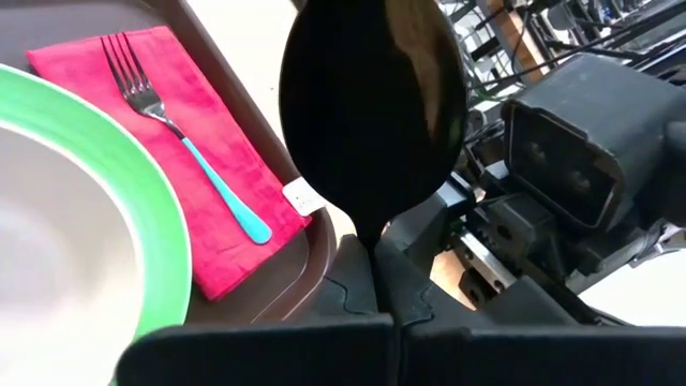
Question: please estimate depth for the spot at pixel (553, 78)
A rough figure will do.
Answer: About 13 cm

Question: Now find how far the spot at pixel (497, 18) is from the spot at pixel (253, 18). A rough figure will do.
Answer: About 124 cm

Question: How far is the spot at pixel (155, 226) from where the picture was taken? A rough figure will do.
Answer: About 25 cm

